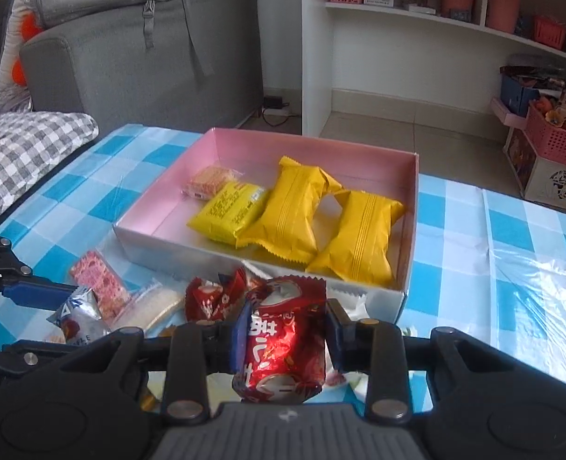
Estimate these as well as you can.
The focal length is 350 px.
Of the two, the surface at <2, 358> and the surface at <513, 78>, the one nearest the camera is the surface at <2, 358>.
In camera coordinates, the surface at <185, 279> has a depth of 0.290 m.
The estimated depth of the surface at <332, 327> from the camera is 0.115 m.
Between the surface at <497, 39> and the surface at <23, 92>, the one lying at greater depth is the surface at <497, 39>.
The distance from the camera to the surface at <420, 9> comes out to 0.812 m.
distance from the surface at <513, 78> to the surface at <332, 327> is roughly 1.191 m
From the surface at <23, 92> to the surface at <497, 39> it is 1.424 m.
